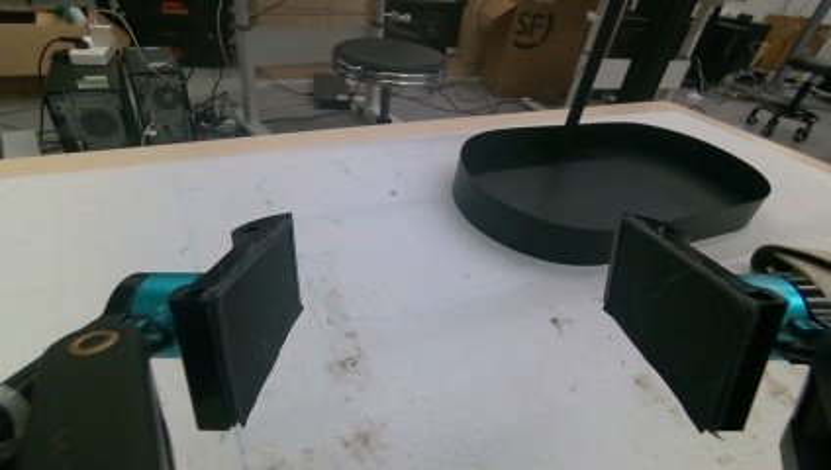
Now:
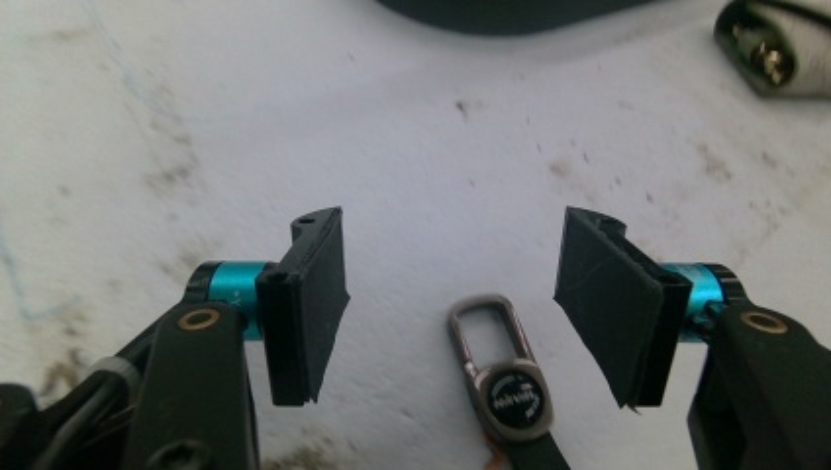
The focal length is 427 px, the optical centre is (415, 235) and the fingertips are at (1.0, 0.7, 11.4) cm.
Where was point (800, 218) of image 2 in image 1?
out of view
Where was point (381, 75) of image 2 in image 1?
[490, 291]
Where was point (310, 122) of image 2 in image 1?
[442, 326]
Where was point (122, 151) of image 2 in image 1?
[308, 341]
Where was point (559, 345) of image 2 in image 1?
out of view
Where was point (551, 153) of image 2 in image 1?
[633, 367]
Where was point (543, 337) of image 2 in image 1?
out of view
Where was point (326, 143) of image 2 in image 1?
[455, 346]
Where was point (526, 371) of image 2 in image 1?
out of view
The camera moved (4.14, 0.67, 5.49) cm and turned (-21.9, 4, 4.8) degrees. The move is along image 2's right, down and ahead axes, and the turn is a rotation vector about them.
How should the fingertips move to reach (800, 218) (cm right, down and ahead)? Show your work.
Match in image 1: out of view, so can't triangulate
Estimated depth ~ 18.2 cm
Right of the camera ~ 16.6 cm
Down from the camera ~ -0.7 cm
Offset = (right, down, depth) - fingertips = (16.6, -0.7, 18.2) - (1.0, 0.7, 11.4) = (15.6, -1.4, 6.8) cm
Between the fingers? no
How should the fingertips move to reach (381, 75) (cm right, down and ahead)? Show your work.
Match in image 1: (490, 291)
Lens distortion: small
With the camera's turn undone = (490, 291) rotated by (21.9, -4, -4.8) degrees = (458, 120)
Shift in x = 458 - 381 = 77 px
Pixels from centre = 458 - 415 = 43 px
Depth = (focal length * move right - pixels from centre * move ahead) / shift = (427 * 4.14 - 43 * 5.49) / 77 = (1767.78 - 236.07) / 77 = 1531.71 / 77 = 19.9 cm
Right of the camera = (x - centre x) * depth / focal length = (381 - 415) * 19.9 / 427 = -1.6 cm
Down from the camera = (y - centre y) * depth / focal length = (75 - 235) * 19.9 / 427 = -7.5 cm
Offset = (right, down, depth) - fingertips = (-1.6, -7.5, 19.9) - (1.0, 0.7, 11.4) = (-2.6, -8.2, 8.5) cm
Between the fingers? no
